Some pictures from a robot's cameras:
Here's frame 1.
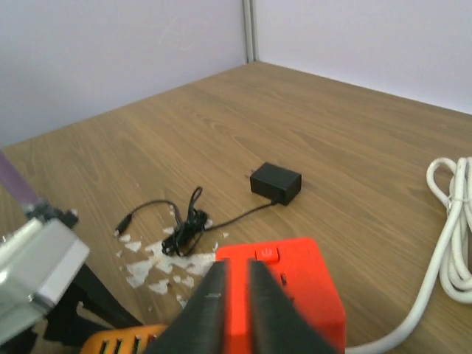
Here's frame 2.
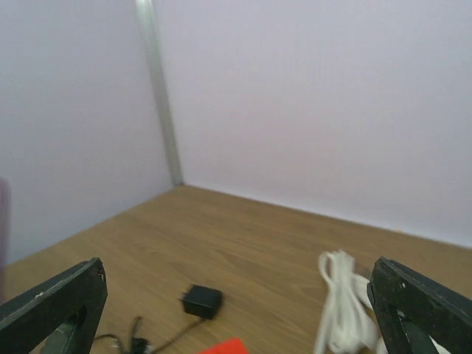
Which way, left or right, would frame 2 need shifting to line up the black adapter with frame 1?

Right

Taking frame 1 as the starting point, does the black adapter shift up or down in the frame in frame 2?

Down

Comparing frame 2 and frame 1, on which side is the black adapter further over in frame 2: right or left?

Left

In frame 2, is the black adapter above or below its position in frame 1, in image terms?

Below

